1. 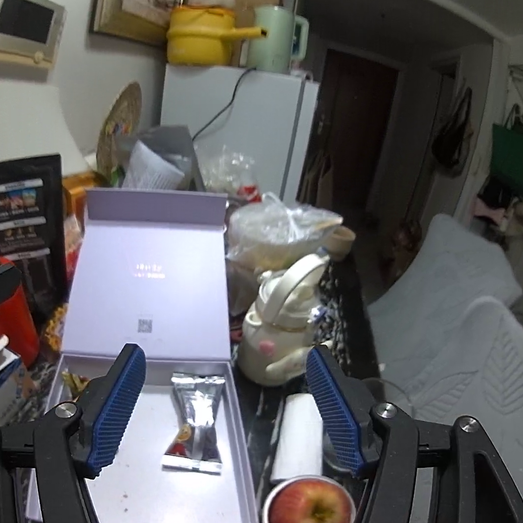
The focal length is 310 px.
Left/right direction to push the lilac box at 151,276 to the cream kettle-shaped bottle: right.
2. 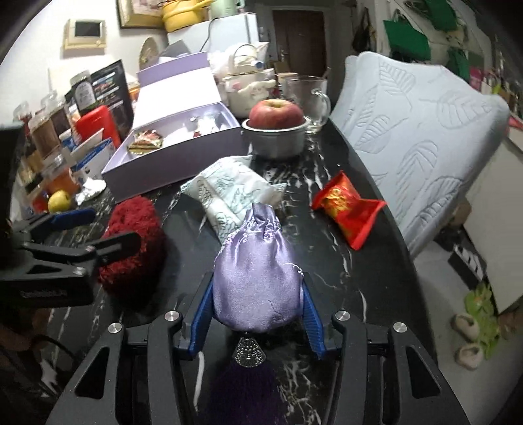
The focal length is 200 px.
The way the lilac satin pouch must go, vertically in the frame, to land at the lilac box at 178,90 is up.
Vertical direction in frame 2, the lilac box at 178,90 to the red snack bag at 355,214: down.
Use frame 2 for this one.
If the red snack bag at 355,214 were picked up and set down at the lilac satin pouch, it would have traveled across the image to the left.
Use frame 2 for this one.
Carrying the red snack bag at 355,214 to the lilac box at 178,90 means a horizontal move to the left in the frame.
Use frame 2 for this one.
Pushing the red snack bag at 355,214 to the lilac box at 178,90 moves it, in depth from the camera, farther
